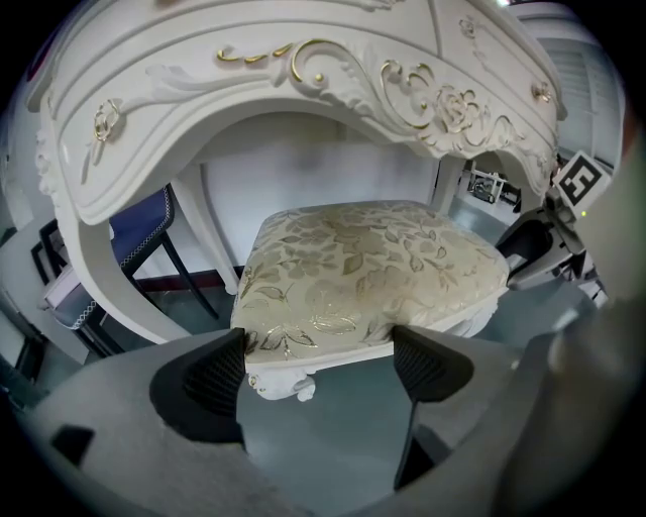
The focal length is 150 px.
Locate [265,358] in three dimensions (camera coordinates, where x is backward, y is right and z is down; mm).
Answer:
(-90, -40, 73)

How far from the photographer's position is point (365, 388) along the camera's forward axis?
0.402 m

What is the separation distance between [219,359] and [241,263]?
0.668m

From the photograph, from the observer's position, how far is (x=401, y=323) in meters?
0.097

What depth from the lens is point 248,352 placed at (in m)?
0.090

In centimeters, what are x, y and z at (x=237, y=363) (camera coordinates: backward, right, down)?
(-7.8, -5.5, 7.0)

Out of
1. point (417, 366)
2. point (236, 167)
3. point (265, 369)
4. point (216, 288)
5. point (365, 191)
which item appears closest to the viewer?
point (417, 366)

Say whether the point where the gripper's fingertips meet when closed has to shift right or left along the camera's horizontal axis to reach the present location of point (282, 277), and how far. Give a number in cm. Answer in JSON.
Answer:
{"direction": "left", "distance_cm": 4.1}

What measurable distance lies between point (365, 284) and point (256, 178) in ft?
1.633

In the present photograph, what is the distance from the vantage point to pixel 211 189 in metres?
0.431

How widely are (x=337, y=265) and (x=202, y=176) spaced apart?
1.861 ft

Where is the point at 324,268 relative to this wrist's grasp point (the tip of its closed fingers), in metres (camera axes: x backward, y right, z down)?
(-0.011, -0.007, -0.042)

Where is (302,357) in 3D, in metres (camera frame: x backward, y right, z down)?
(-0.092, -0.015, 0.072)

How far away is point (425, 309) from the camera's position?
10.3cm

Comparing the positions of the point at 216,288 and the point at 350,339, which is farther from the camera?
the point at 216,288

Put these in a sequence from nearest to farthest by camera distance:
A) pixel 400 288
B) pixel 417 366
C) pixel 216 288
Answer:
pixel 417 366 → pixel 400 288 → pixel 216 288

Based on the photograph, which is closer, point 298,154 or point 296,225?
point 296,225

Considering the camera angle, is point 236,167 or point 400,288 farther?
point 236,167

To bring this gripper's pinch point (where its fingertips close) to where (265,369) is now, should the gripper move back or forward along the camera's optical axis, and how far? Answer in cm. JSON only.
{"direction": "back", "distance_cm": 2.2}

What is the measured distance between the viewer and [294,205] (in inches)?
20.78

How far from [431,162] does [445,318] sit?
25.76 inches

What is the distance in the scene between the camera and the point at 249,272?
4.89 inches

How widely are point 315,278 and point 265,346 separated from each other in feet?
0.203

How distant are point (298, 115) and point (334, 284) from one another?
1.503 ft

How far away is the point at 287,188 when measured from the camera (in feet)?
1.586

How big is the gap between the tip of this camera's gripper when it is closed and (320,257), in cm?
5.4

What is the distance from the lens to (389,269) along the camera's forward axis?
118mm
